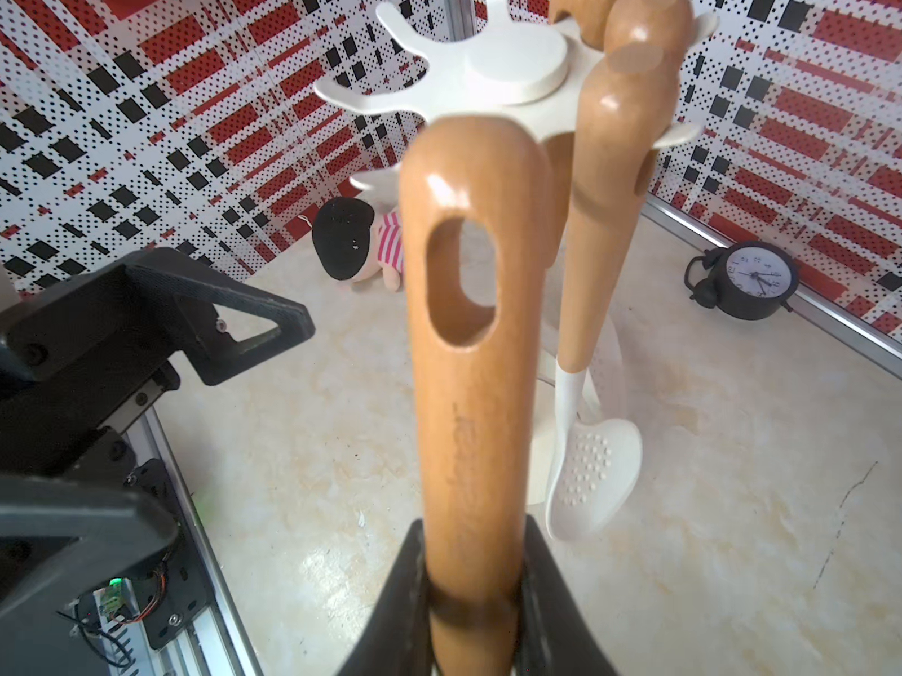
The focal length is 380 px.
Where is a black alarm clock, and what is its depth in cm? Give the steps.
Location: (749, 285)
Endpoints: (734, 245), (749, 319)
Apparent span = √((749 - 734)² + (319 - 245)²) = 76 px
True span ≈ 8.9 cm
Distance from the camera = focal length × true span / apparent span = 380 × 8.9 / 76 = 44.5 cm
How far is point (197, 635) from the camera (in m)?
0.42
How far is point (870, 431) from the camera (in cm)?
40.8
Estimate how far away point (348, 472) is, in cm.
47.1
